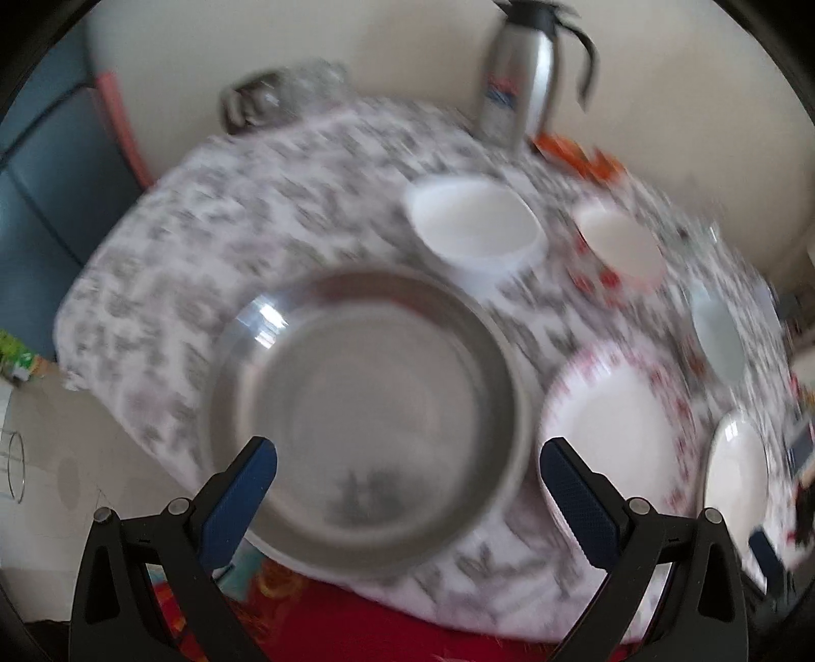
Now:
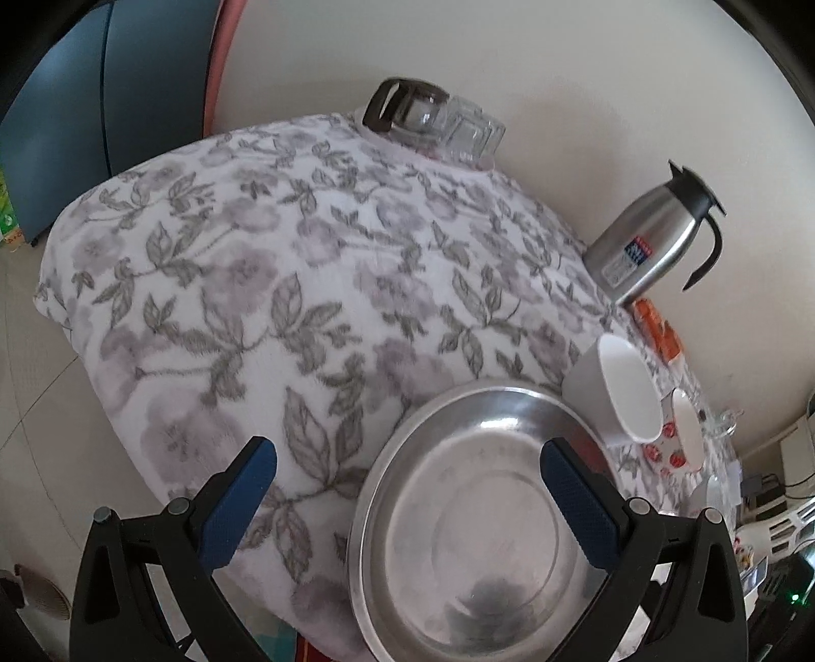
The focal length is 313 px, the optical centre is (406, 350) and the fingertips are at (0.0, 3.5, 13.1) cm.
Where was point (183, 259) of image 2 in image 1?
[128, 303]
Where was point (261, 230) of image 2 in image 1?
[166, 258]
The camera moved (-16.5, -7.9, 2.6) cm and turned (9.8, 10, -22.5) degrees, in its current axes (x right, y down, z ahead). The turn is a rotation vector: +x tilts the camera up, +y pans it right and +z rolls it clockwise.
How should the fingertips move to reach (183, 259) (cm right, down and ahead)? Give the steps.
In image 1: (128, 303)
Lens distortion: too large to triangulate
Depth ≈ 19.9 cm
Right of the camera ≈ -18.1 cm
Down from the camera ≈ -7.4 cm
From the fingertips = (right, down, depth) − fingertips = (-18.1, -7.4, 19.9) − (0.0, 3.5, 13.1) = (-18.1, -10.9, 6.8) cm
Would closing now pinch that exact spot? no
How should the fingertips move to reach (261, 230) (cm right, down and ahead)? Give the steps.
In image 1: (166, 258)
Lens distortion: too large to triangulate
Depth ≈ 24.2 cm
Right of the camera ≈ -12.8 cm
Down from the camera ≈ -10.7 cm
From the fingertips = (right, down, depth) − fingertips = (-12.8, -10.7, 24.2) − (0.0, 3.5, 13.1) = (-12.8, -14.2, 11.1) cm
Would closing now pinch that exact spot? no
